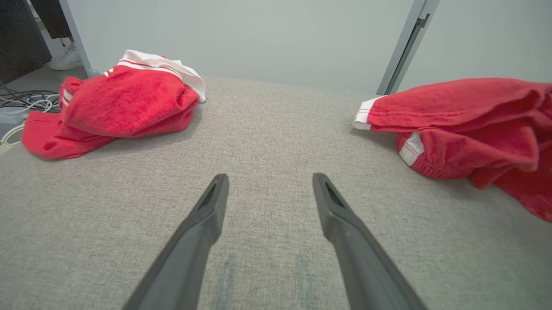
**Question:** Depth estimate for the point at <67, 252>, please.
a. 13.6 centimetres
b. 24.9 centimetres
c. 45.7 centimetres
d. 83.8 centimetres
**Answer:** a

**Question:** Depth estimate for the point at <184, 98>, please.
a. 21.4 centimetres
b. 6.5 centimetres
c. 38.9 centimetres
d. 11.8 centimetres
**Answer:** a

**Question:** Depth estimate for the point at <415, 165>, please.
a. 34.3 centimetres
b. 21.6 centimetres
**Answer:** b

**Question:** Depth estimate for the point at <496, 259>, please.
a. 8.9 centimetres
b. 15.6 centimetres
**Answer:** b

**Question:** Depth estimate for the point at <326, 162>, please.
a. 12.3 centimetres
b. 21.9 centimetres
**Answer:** b

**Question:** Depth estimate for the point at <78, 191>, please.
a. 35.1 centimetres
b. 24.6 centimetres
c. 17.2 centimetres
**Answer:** c

